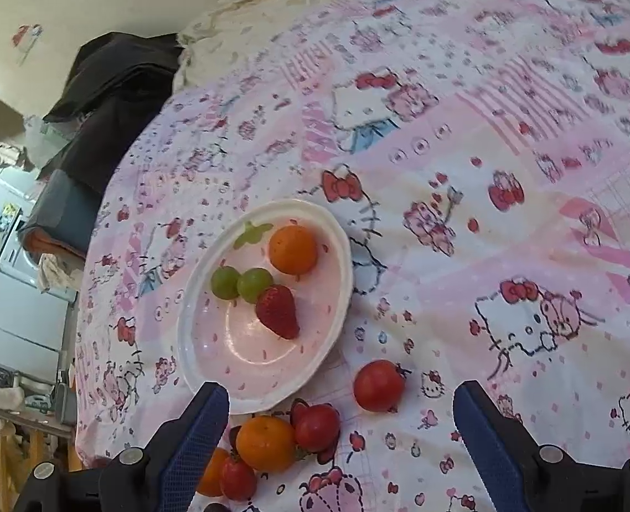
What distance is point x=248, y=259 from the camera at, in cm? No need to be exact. 34 centimeters.
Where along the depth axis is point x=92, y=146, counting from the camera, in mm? 687 millimeters.
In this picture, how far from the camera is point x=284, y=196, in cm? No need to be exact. 34 centimeters.
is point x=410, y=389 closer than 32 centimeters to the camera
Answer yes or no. Yes.
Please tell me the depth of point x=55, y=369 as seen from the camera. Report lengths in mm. 1888 millimeters.
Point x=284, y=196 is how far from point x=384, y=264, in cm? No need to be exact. 14 centimeters.
